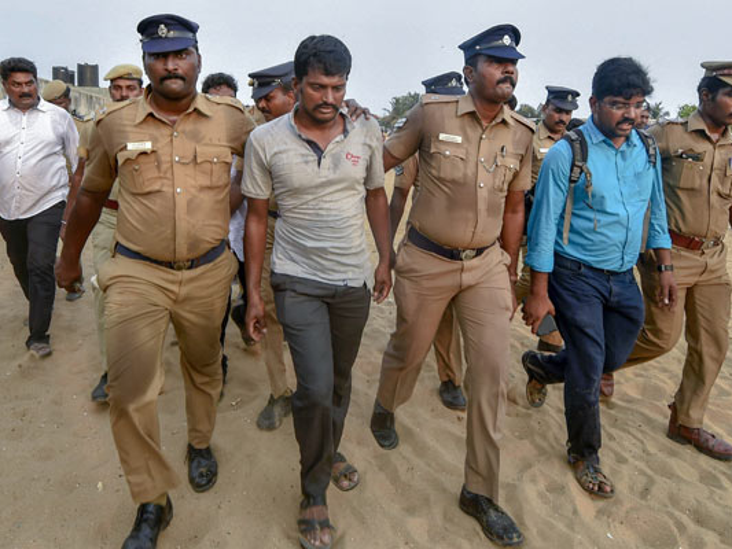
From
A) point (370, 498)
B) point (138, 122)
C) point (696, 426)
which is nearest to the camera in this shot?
point (138, 122)

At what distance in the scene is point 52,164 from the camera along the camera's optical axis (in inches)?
173

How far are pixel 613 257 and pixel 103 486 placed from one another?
3.12 m

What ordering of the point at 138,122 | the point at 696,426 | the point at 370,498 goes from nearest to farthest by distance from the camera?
the point at 138,122 < the point at 370,498 < the point at 696,426

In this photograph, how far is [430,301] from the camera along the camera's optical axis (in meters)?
3.17

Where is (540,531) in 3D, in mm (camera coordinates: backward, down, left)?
(-2884, 1311, -885)

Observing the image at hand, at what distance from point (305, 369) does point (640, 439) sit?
2.61m

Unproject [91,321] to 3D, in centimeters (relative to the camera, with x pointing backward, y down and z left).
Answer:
(-522, 46, 265)

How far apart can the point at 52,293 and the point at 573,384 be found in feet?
13.0

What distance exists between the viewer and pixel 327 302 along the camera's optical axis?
8.92 feet

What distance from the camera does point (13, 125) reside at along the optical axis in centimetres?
426

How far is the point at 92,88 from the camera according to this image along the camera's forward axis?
71.4 feet

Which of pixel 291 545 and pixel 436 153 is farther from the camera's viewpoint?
pixel 436 153

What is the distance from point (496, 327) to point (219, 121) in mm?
1780

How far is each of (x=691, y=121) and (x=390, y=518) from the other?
3190 mm

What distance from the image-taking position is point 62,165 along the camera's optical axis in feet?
14.7

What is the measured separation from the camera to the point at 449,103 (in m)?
3.18

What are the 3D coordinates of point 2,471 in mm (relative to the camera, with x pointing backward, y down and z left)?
(-3014, 1105, 2041)

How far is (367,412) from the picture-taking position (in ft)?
12.8

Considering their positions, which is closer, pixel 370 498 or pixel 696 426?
pixel 370 498

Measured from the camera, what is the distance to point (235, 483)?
9.99ft

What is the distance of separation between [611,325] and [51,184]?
4.24 m

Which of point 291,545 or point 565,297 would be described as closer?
point 291,545
